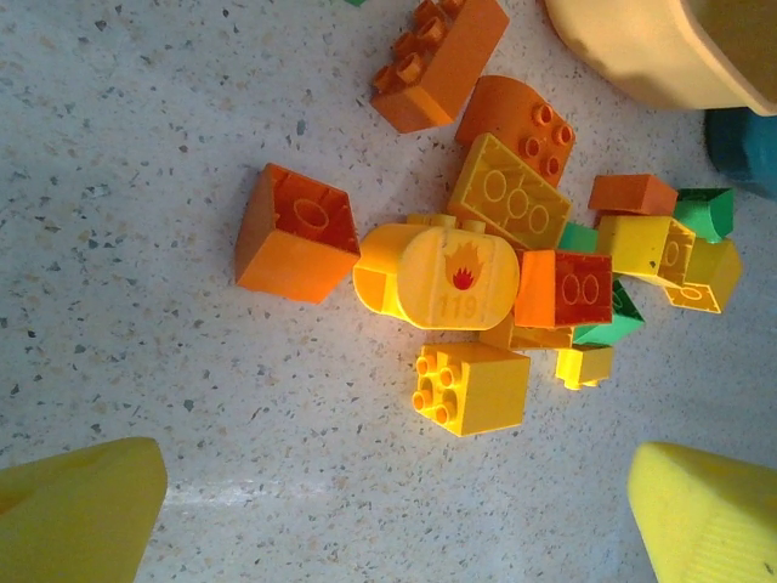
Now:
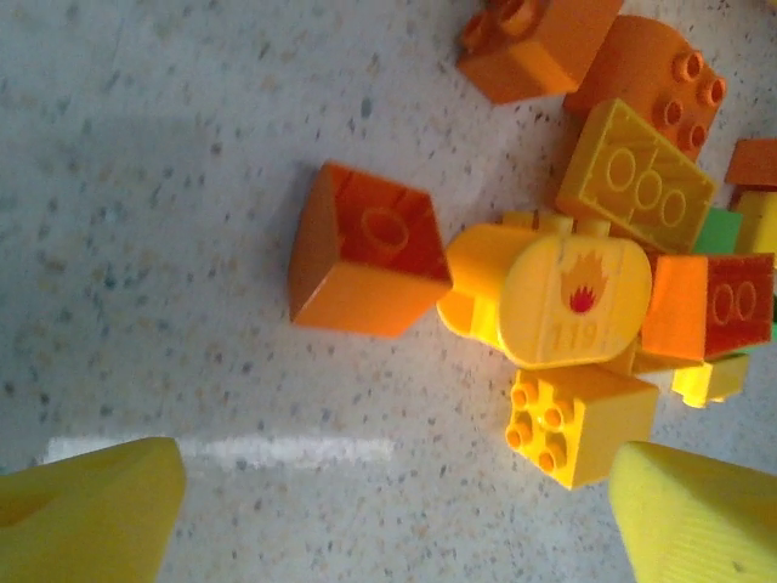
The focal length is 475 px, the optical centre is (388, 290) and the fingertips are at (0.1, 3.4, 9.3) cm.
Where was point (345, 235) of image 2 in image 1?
[280, 213]
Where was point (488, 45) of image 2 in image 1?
[392, 88]
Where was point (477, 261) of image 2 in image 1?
[384, 247]
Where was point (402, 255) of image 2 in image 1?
[323, 233]
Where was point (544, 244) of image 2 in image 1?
[431, 233]
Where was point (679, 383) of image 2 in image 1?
[560, 369]
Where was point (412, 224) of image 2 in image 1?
[332, 213]
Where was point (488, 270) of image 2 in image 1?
[391, 252]
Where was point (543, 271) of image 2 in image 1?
[431, 253]
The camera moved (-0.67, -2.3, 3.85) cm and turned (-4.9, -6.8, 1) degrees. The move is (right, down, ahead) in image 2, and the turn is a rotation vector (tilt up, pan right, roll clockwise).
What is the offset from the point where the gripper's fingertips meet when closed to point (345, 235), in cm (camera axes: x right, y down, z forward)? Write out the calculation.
Match in image 1: (280, 213)
Lens distortion: small
With the camera's turn undone = (280, 213) rotated by (4.9, 6.8, -1) degrees = (335, 174)
Shift in y = 174 - 235 = -61 px
Pixels from centre = 174 - 290 = -116 px
Depth = (focal length * move down - pixels from centre * move ahead) / shift = (475 * (-2.3) - (-116) * 3.85) / (-61) = (-1092.5 - (-446.6)) / (-61) = -645.9 / (-61) = 10.6 cm
Right of the camera = (x - centre x) * depth / focal length = (345 - 388) * 10.6 / 475 = -1.0 cm
Down from the camera = (y - centre y) * depth / focal length = (235 - 290) * 10.6 / 475 = -1.2 cm
From the fingertips = (right, down, depth) - fingertips = (-1.0, -1.2, 10.6) - (0.1, 3.4, 9.3) = (-1.1, -4.6, 1.3) cm
Would closing now pinch that exact spot? no
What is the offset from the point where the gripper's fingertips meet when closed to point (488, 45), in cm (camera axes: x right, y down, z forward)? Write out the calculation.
Match in image 1: (392, 88)
Lens distortion: small
With the camera's turn undone = (392, 88) rotated by (4.9, 6.8, -1) degrees = (446, 36)
Shift in x = 446 - 488 = -42 px
Pixels from centre = 446 - 388 = 58 px
Depth = (focal length * move right - pixels from centre * move ahead) / shift = (475 * (-0.67) - 58 * 3.85) / (-42) = (-318.25 - 223.3) / (-42) = -541.55 / (-42) = 12.9 cm
Right of the camera = (x - centre x) * depth / focal length = (488 - 388) * 12.9 / 475 = 2.7 cm
Down from the camera = (y - centre y) * depth / focal length = (45 - 290) * 12.9 / 475 = -6.7 cm
From the fingertips = (right, down, depth) - fingertips = (2.7, -6.7, 12.9) - (0.1, 3.4, 9.3) = (2.6, -10.1, 3.6) cm
Would closing now pinch that exact spot? no
